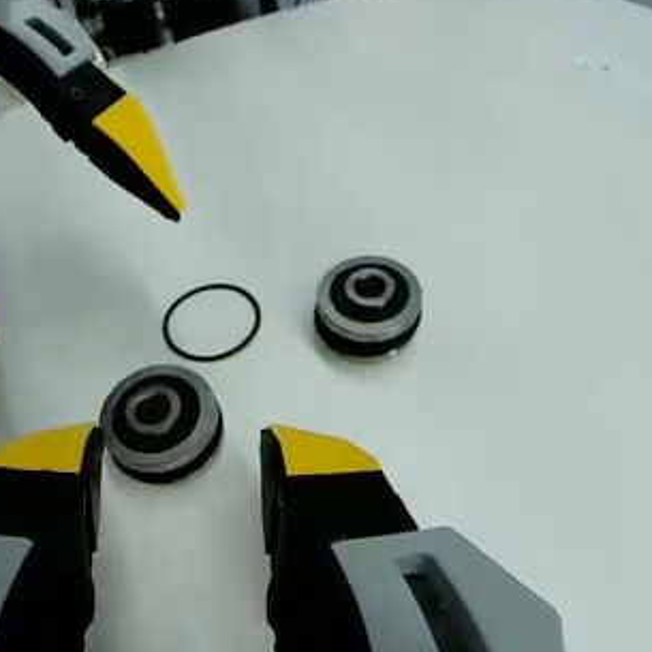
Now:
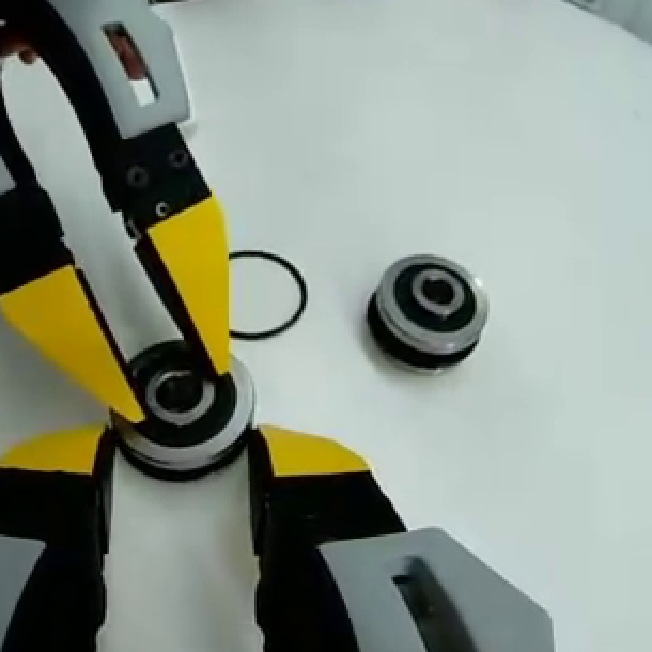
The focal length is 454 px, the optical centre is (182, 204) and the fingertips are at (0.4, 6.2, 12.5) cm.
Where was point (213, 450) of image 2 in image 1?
[187, 452]
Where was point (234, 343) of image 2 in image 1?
[195, 364]
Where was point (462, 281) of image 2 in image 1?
[393, 272]
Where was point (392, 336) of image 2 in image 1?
[335, 335]
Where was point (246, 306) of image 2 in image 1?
[208, 333]
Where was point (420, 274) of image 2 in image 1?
[351, 276]
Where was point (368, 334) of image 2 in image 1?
[317, 336]
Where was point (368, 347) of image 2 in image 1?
[319, 347]
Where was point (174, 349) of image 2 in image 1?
[145, 376]
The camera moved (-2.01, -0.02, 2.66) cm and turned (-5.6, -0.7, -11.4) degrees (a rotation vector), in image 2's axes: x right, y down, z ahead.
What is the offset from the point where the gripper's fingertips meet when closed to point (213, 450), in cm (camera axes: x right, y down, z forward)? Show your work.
Same point in image 1: (187, 452)
Lens distortion: too large to triangulate
Estimated depth: about 10.6 cm
Right of the camera: about 0.8 cm
Down from the camera: about 6.4 cm
From the fingertips = (right, down, depth) - fingertips = (0.8, 6.4, 10.6) - (0.4, 6.2, 12.5) = (0.4, 0.2, -1.9) cm
Is that point where the fingertips would close? yes
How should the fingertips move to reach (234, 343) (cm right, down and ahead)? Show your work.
Same point in image 1: (195, 364)
Lens distortion: small
Corrected for the turn = (195, 364) rotated by (5.6, 0.7, 11.4) degrees = (173, 316)
Parallax in x = 173 - 234 = -61 px
Pixels from centre = 173 - 182 = -9 px
Depth = (focal length * move right - pixels from centre * move ahead) / parallax = (454 * (-2.01) - (-9) * 2.66) / (-61) = (-912.54 - (-23.94)) / (-61) = -888.6 / (-61) = 14.6 cm
Right of the camera = (x - centre x) * depth / focal length = (234 - 182) * 14.6 / 454 = 1.7 cm
Down from the camera = (y - centre y) * depth / focal length = (343 - 204) * 14.6 / 454 = 4.5 cm
From the fingertips = (right, down, depth) - fingertips = (1.7, 4.5, 14.6) - (0.4, 6.2, 12.5) = (1.3, -1.7, 2.1) cm
Is that point where the fingertips would close? no
